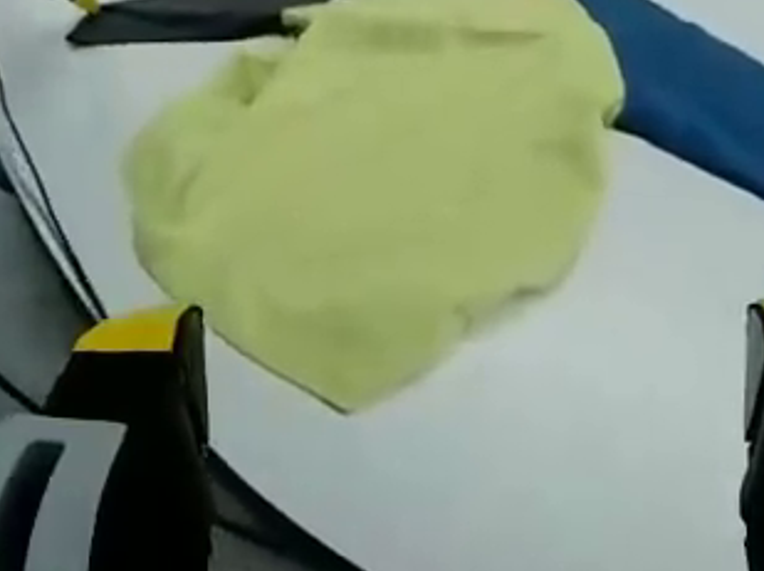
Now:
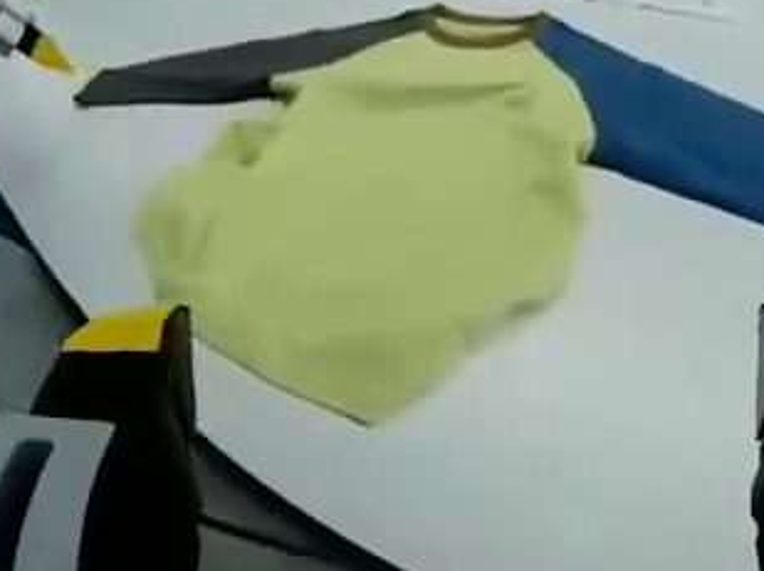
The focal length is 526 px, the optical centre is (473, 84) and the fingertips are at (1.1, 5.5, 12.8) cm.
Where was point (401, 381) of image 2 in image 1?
[387, 364]
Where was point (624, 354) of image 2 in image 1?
[634, 350]
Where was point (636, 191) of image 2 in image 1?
[662, 162]
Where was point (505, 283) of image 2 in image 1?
[513, 254]
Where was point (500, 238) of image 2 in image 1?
[511, 204]
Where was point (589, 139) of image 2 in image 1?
[617, 100]
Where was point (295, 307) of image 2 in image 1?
[280, 265]
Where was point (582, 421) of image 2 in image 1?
[581, 423]
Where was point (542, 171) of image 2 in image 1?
[563, 131]
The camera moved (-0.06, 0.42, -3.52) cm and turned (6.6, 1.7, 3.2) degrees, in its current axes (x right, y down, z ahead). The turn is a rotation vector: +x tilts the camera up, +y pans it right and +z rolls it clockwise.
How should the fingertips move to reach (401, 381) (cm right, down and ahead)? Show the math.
Match in image 1: (387, 364)
Lens distortion: too large to triangulate
Depth ≈ 24.4 cm
Right of the camera ≈ -3.8 cm
Down from the camera ≈ 15.8 cm
Offset = (right, down, depth) - fingertips = (-3.8, 15.8, 24.4) - (1.1, 5.5, 12.8) = (-4.9, 10.3, 11.6) cm
If I closed now, would that point be between the fingertips? no
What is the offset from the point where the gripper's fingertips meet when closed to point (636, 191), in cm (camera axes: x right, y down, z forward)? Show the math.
Match in image 1: (662, 162)
Lens distortion: too large to triangulate
Depth ≈ 34.7 cm
Right of the camera ≈ 11.3 cm
Down from the camera ≈ 7.5 cm
Offset = (right, down, depth) - fingertips = (11.3, 7.5, 34.7) - (1.1, 5.5, 12.8) = (10.2, 2.0, 21.9) cm
If I closed now, would that point be between the fingertips? no
